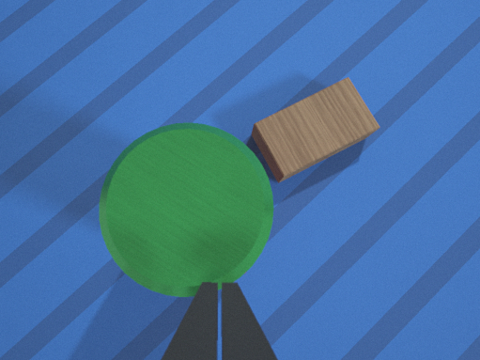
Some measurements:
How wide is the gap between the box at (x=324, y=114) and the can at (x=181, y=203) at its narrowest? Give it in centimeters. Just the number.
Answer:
2.9
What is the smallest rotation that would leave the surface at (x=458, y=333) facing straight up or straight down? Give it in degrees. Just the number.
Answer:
0
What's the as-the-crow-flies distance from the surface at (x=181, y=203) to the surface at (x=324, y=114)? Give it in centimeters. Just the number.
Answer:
14.9
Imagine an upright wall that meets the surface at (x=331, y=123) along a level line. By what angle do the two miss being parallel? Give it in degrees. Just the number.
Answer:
90
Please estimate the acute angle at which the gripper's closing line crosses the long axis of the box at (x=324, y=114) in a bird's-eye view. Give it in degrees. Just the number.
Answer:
27
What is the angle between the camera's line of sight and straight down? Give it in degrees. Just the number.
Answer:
11
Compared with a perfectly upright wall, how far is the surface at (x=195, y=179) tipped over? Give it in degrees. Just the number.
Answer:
90
